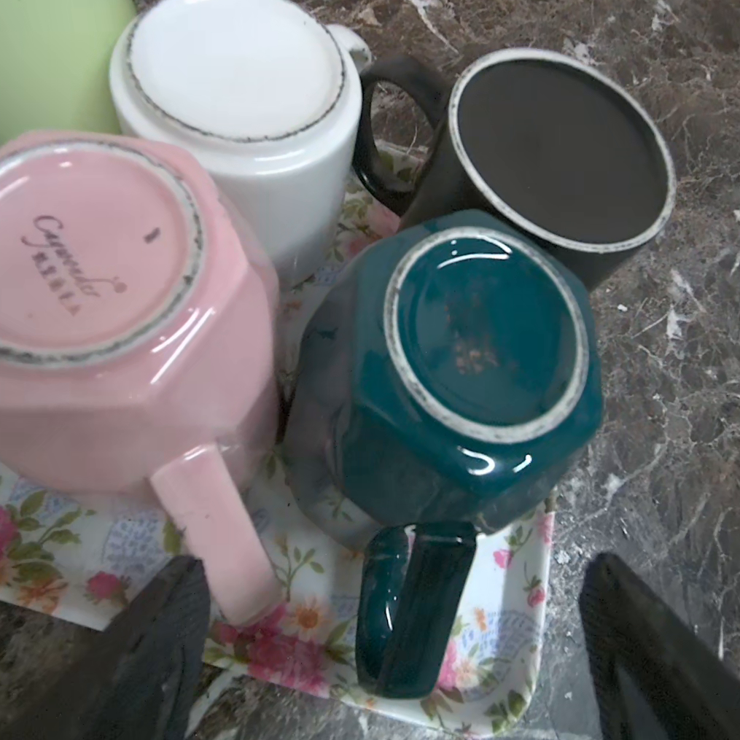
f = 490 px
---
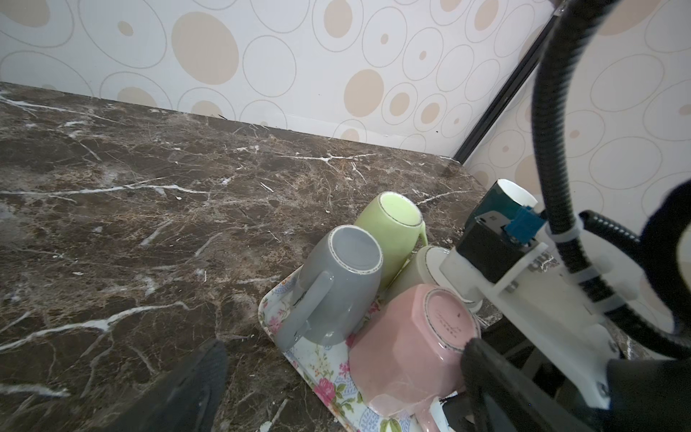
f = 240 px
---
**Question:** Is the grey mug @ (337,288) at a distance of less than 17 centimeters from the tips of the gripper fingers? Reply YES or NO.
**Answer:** YES.

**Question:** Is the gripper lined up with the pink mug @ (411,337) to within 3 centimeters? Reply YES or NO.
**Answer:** NO.

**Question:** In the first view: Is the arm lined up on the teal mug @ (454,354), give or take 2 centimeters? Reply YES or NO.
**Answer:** NO.

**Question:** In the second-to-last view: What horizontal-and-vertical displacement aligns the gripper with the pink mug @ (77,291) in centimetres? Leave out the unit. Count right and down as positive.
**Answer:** -5.7, -4.9

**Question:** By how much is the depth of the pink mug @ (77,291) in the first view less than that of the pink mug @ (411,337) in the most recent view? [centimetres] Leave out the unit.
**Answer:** 8.5

